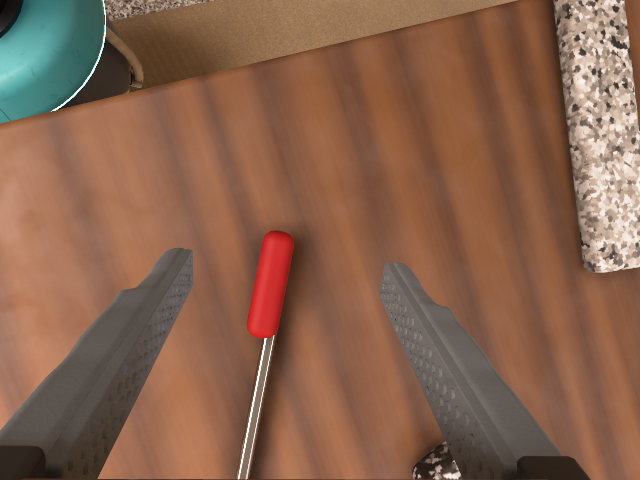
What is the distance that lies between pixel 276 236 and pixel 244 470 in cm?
15.2

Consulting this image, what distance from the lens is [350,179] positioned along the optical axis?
28.2 cm

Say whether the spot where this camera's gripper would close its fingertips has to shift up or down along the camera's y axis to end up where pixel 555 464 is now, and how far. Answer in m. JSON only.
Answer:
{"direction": "down", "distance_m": 0.029}

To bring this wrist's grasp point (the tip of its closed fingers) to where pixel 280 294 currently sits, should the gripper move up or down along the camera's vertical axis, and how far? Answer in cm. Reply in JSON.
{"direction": "down", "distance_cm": 2.1}

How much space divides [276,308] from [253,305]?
15 millimetres

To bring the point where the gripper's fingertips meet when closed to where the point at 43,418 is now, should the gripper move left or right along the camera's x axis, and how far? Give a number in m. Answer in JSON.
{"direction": "left", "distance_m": 0.040}

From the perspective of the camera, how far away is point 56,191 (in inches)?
9.62

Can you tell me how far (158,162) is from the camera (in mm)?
257

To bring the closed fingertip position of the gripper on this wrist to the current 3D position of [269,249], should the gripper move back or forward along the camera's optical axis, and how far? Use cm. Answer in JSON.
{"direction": "forward", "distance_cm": 8.3}

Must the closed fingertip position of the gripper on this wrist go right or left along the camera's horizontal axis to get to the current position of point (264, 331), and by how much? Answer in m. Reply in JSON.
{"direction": "left", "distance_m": 0.023}

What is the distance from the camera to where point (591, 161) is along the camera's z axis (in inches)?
11.85

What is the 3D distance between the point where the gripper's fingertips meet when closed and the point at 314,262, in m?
0.109

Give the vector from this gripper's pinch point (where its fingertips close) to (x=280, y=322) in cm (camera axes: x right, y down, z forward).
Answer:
(-1.5, 4.3, 10.3)

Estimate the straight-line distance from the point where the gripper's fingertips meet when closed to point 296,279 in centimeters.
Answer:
10.7

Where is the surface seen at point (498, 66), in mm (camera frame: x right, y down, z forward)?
(143, -139, 308)

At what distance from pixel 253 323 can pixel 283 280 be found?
0.109 feet

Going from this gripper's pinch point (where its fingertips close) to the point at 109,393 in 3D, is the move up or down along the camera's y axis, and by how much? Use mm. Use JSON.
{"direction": "down", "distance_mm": 19}

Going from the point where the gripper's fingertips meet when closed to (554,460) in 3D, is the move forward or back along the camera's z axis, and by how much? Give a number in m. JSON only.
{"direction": "back", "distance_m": 0.091}

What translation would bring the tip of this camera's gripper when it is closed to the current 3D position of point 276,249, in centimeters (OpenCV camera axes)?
(-1.5, -0.8, 8.3)

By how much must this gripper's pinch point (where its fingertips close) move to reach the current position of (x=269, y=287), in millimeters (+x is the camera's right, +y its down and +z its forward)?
(-20, 16, 81)
